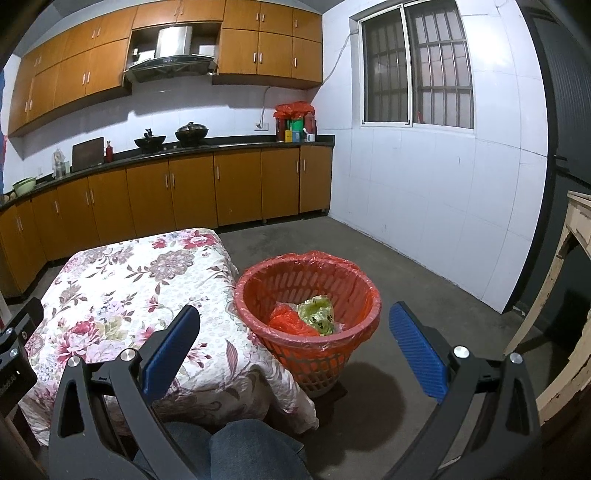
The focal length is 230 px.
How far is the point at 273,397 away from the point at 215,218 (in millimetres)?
1762

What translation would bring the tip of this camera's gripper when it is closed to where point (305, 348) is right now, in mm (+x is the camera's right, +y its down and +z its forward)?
(14, 122, 175)

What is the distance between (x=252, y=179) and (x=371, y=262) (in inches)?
47.00

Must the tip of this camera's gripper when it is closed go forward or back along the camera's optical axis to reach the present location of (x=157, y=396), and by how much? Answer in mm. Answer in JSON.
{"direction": "back", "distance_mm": 69}

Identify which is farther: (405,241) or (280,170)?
(280,170)

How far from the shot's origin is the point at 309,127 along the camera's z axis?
2.239 meters

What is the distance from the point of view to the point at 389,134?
1.497m

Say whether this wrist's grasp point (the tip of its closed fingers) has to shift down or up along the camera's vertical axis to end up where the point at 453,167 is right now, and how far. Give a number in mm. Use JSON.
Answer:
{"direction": "up", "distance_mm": 480}

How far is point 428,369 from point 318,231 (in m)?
1.982

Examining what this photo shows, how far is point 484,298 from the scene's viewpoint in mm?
1006

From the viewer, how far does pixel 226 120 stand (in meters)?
2.079

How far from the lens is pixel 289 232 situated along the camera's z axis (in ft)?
6.612

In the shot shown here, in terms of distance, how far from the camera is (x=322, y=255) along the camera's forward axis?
555 mm

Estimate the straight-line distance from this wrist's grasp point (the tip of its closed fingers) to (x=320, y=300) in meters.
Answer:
0.406

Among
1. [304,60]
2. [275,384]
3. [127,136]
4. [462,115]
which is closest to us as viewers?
[275,384]

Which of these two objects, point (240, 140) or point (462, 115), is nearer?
point (462, 115)

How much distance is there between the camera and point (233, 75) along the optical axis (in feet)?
5.518

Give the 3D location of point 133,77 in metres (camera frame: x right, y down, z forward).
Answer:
(-1.489, -1.491, 1.268)

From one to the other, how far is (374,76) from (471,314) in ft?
6.838

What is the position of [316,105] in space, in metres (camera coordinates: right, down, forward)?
(0.231, -1.503, 2.219)

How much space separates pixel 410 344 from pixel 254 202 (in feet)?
6.530

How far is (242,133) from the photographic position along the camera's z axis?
2206mm

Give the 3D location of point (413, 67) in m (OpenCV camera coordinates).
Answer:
(0.901, -1.311, 1.184)

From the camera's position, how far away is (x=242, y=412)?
276mm

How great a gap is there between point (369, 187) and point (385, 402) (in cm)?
161.0

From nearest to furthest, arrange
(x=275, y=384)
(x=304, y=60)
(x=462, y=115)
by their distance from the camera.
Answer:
(x=275, y=384), (x=462, y=115), (x=304, y=60)
